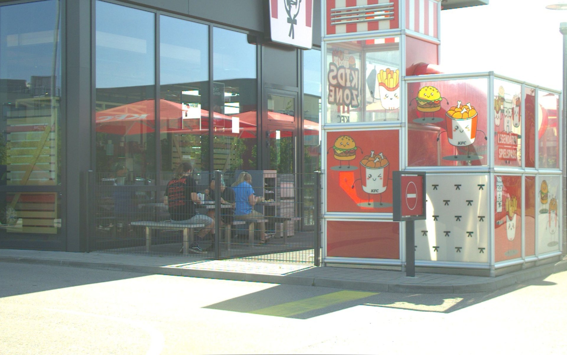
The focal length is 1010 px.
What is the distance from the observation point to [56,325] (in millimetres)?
9463

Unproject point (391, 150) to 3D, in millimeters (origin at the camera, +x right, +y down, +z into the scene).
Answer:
(1442, -307, 13343)

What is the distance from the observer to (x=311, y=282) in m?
12.4

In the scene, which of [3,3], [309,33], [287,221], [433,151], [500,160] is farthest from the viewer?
[309,33]

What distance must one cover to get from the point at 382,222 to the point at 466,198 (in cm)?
121

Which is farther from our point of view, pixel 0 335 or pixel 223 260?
pixel 223 260

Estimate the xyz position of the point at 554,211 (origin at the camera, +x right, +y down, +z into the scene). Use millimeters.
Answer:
(3913, 538, 14511)

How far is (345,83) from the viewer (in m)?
14.2

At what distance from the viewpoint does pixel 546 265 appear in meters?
14.0

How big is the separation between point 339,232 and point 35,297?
4.38 meters

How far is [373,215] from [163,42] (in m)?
5.94

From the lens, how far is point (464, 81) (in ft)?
42.1

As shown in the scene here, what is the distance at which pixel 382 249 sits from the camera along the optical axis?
13433 mm

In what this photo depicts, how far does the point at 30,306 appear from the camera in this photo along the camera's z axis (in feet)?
35.2

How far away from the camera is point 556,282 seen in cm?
1306

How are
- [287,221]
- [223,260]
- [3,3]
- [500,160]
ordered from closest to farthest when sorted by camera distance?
1. [500,160]
2. [223,260]
3. [3,3]
4. [287,221]

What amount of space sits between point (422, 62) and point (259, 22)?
7039 mm

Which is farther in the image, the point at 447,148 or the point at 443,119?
the point at 447,148

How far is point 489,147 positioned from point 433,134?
0.79 m

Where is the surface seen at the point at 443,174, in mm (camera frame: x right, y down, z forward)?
(2073, 7, 12975)

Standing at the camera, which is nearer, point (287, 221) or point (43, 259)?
point (43, 259)

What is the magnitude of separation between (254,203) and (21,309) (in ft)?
24.4

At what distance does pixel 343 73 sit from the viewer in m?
14.1
